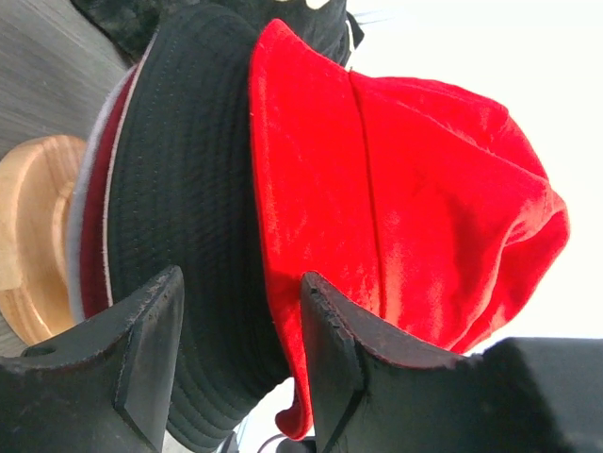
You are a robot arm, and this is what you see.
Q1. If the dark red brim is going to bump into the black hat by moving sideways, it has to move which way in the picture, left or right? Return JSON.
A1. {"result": "right"}

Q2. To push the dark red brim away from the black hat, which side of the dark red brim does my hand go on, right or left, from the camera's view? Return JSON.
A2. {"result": "right"}

